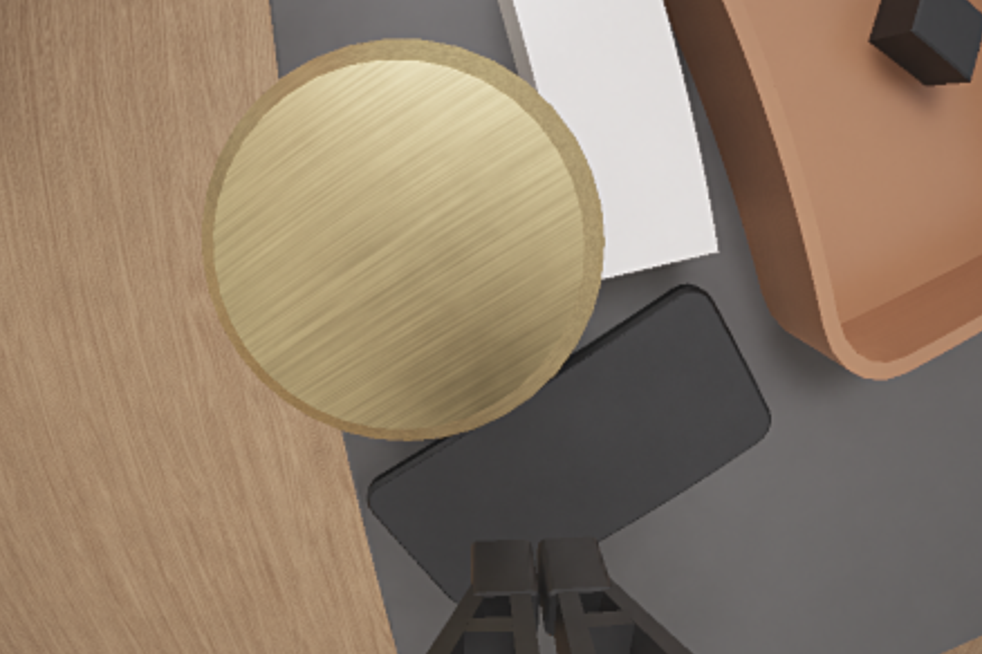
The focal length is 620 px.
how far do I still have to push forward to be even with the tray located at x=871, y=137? About 0.119 m.
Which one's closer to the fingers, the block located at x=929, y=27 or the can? The can.
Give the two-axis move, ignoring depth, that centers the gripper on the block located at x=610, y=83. 0.028 m right, then 0.091 m up.
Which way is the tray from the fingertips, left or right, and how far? 0.144 m right.
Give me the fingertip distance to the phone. About 0.128 m.
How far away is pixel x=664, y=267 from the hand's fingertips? About 0.143 m.
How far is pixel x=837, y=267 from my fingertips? About 0.183 m.
